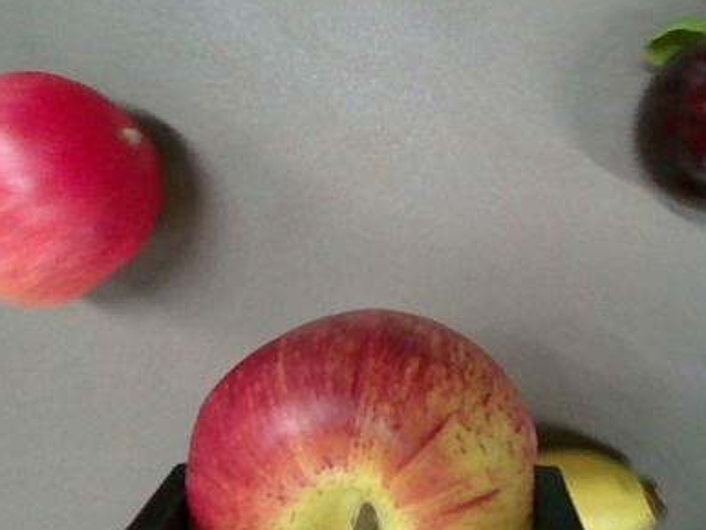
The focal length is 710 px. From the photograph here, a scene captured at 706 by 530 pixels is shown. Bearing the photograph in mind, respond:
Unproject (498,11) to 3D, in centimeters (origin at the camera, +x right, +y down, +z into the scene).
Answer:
(5.3, -9.3, 25.3)

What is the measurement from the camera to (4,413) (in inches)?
12.31

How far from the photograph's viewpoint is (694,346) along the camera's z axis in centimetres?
25.3

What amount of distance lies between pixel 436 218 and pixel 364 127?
0.144 ft

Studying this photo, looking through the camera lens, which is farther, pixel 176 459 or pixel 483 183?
pixel 176 459

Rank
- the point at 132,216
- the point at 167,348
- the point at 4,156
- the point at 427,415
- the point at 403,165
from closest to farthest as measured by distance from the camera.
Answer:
the point at 427,415
the point at 4,156
the point at 132,216
the point at 403,165
the point at 167,348

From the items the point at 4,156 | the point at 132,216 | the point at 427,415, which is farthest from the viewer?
the point at 132,216

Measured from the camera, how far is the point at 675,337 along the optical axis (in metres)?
0.254

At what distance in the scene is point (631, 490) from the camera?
0.237 m

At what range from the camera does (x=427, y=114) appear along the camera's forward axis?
263 millimetres

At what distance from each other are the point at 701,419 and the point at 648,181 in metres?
0.091

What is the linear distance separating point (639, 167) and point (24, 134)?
206mm

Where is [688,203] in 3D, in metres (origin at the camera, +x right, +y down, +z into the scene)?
(0.109, -0.020, 0.221)

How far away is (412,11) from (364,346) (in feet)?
0.541

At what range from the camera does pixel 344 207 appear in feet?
0.896

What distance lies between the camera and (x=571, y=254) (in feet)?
0.847

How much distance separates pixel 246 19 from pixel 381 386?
18.8 cm

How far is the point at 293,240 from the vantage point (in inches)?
10.97

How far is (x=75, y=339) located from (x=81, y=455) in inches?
1.97

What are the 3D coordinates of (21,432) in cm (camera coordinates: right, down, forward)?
(-14.0, 7.1, 31.2)

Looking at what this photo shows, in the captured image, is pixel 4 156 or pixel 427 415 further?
pixel 4 156

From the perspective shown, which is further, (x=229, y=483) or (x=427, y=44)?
(x=427, y=44)

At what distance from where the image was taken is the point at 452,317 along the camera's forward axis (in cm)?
27.0
